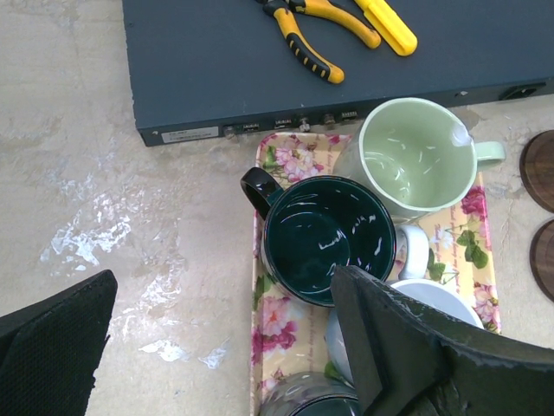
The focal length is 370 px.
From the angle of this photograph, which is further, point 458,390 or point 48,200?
point 48,200

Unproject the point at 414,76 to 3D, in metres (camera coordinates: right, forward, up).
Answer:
(0.122, 0.341, 0.117)

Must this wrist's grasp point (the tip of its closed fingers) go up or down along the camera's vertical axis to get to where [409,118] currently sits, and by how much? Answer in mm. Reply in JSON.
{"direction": "up", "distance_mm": 96}

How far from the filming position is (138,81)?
30.5cm

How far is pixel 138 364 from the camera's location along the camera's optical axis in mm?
294

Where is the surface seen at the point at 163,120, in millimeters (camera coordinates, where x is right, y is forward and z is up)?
(-94, 300, 72)

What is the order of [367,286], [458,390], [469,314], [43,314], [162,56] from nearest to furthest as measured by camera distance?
[458,390], [43,314], [367,286], [469,314], [162,56]

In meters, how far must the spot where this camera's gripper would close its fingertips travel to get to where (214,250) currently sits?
0.182

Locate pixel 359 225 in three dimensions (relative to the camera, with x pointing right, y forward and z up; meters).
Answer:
(0.062, 0.289, -0.014)

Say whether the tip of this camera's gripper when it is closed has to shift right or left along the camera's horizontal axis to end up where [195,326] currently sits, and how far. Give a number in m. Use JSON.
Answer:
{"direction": "left", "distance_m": 0.050}

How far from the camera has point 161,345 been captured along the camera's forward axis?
0.300m

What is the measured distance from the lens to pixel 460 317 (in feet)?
0.817

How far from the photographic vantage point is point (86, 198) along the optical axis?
1.045 ft

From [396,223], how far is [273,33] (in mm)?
195

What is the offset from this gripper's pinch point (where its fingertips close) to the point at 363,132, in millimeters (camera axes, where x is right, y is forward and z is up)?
(80, 121, 80)

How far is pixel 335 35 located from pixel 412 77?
0.256ft

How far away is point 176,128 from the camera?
1.018 feet

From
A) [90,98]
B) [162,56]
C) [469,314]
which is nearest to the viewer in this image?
[469,314]

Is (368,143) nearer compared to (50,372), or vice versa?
(50,372)

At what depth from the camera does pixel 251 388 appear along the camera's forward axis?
293 millimetres

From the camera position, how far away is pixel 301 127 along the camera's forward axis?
1.130 feet

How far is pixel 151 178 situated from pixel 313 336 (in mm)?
198

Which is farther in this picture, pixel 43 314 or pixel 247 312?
pixel 247 312

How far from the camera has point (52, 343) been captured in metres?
0.092

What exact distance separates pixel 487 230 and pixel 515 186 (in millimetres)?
68

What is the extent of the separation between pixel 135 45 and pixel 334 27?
178 mm

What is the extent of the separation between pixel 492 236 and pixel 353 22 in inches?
9.30
